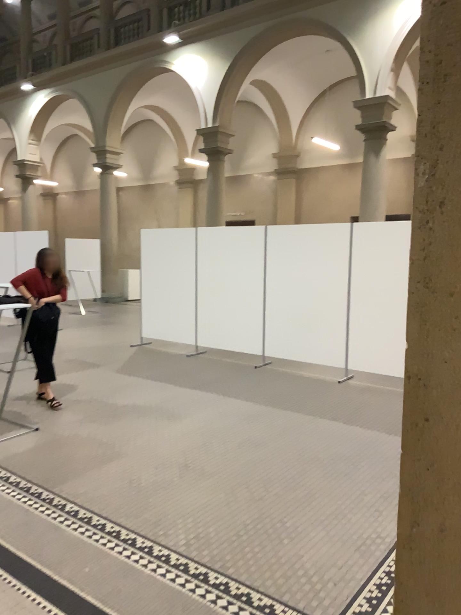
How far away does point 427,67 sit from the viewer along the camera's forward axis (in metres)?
0.70

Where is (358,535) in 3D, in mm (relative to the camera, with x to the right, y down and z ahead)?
(701, 1285, 2803)

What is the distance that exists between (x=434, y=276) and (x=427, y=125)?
0.20 meters

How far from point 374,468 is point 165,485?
4.91 feet

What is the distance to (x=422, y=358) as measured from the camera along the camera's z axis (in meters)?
0.72

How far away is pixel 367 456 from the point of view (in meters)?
3.90

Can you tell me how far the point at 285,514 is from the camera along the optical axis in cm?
305

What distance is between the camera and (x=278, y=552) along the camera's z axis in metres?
2.65

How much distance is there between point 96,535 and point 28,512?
0.53 m

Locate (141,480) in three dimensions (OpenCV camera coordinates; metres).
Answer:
(-0.59, 1.21, 3.46)

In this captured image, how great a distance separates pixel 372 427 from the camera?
4531 mm

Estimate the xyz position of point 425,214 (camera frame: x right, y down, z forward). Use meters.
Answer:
(0.27, -0.12, 0.71)

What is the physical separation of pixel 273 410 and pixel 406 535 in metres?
4.28

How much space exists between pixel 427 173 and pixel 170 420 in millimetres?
4216

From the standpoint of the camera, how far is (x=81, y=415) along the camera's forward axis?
4.78 meters

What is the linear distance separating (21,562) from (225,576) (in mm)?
1009

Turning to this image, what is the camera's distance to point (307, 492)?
3324 mm

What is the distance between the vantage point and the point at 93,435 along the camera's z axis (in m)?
4.30
